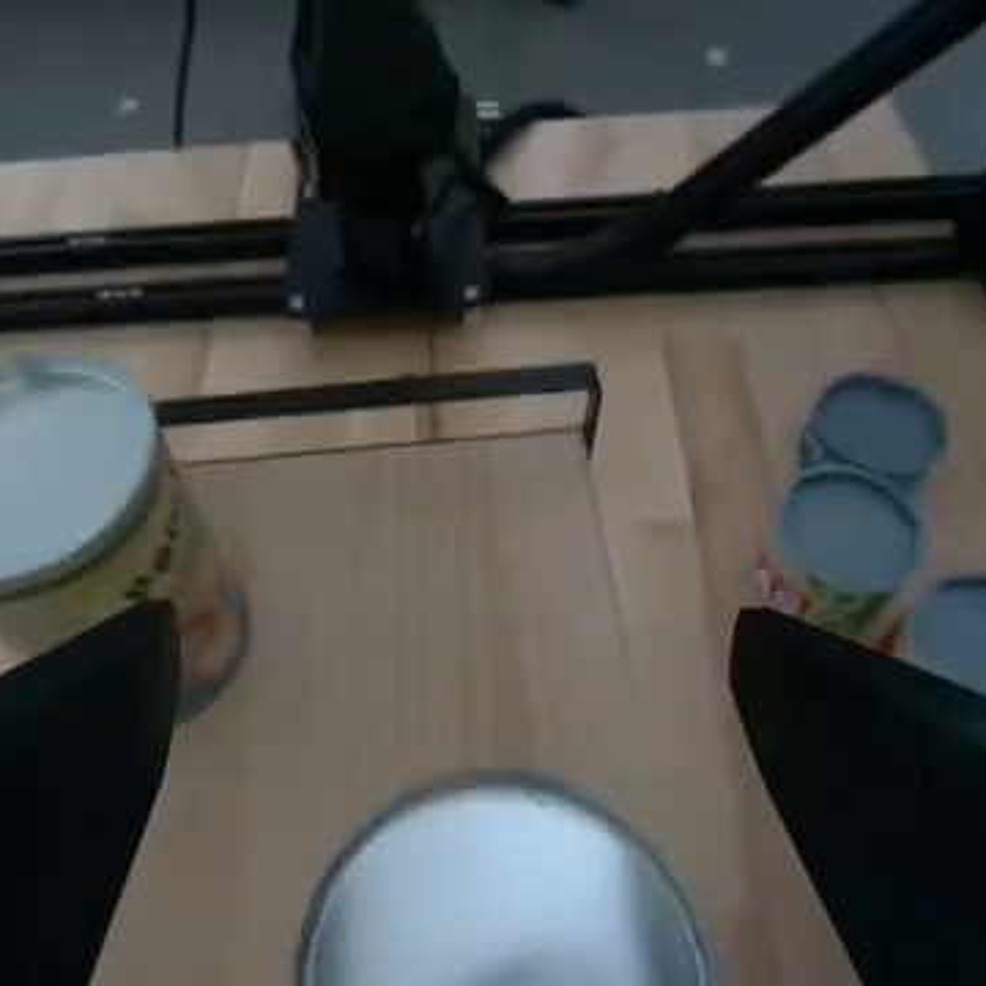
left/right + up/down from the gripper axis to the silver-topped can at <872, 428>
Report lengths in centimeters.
23.0 right; 6.2 down
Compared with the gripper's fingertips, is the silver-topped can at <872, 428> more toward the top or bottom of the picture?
top
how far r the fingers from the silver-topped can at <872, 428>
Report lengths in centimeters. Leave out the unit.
41.1
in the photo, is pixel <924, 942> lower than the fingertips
yes
